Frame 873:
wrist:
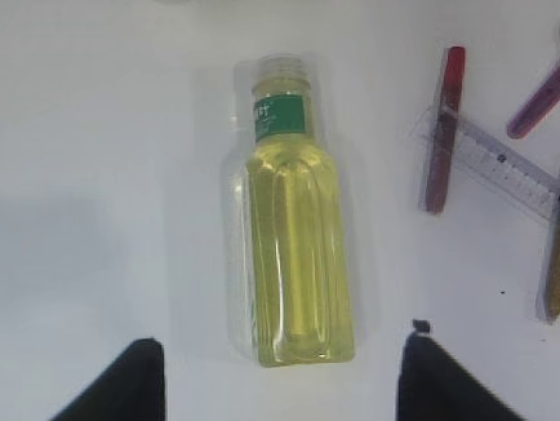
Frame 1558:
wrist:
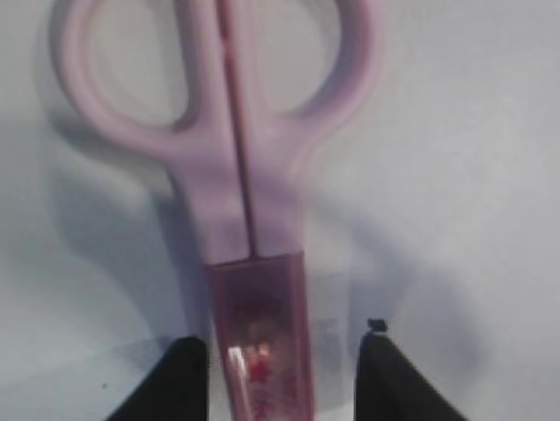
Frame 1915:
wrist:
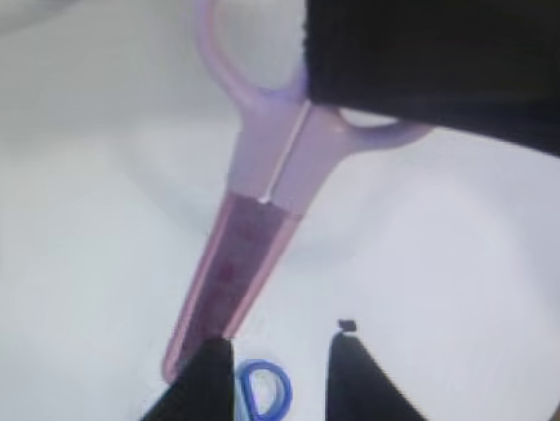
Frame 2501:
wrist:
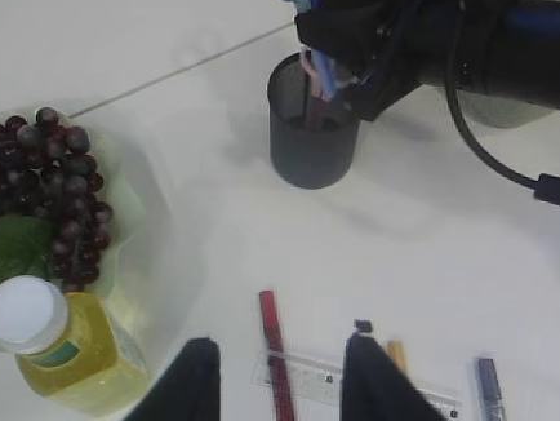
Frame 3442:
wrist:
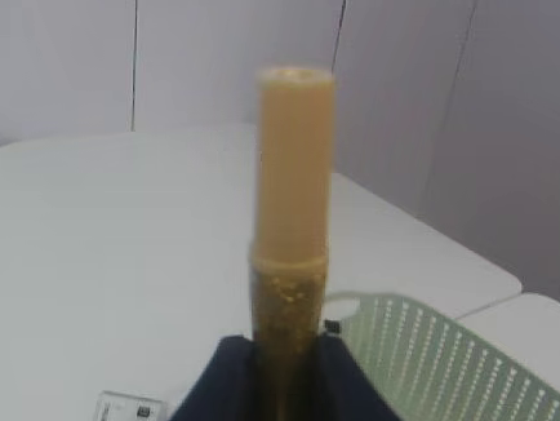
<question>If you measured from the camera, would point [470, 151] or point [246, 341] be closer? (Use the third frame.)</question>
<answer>Point [246, 341]</answer>
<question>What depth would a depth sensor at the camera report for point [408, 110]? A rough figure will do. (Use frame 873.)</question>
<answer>~47 centimetres</answer>
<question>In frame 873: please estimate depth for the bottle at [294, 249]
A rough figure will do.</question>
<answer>~39 centimetres</answer>
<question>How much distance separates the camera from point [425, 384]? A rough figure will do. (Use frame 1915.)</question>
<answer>~39 centimetres</answer>
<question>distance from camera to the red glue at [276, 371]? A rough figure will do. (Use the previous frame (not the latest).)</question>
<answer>~52 centimetres</answer>
